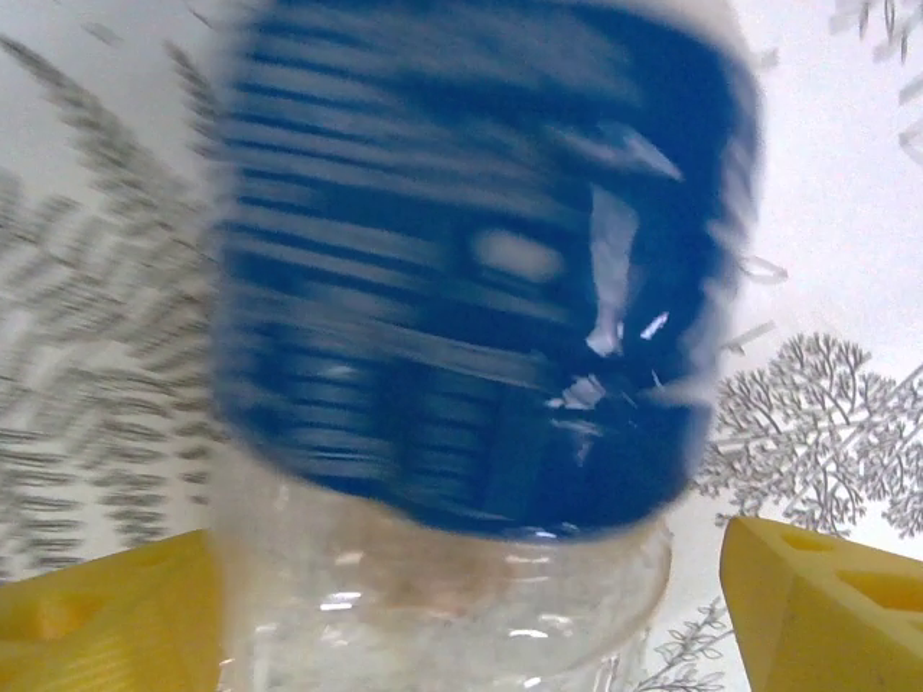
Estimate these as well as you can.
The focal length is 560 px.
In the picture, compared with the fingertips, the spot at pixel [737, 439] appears higher.
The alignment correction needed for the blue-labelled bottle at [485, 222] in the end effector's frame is 0.001 m to the right and 0.049 m up.
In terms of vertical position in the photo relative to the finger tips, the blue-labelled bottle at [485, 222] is further up.
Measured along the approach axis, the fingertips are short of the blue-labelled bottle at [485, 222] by 0.028 m.
